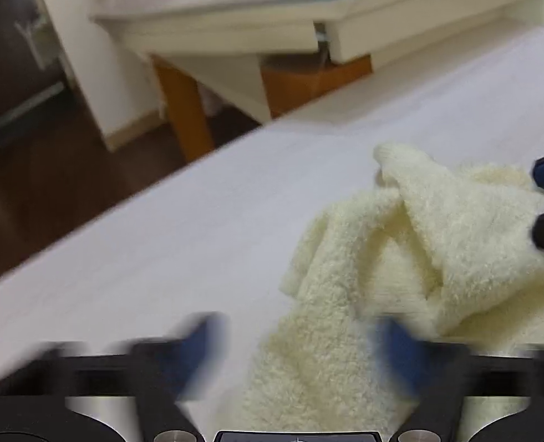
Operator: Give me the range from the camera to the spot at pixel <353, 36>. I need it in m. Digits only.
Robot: 0.323
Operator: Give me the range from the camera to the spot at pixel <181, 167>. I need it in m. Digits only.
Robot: 1.519
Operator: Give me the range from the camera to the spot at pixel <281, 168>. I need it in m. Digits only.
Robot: 0.291
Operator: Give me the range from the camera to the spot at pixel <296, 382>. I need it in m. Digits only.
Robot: 0.125
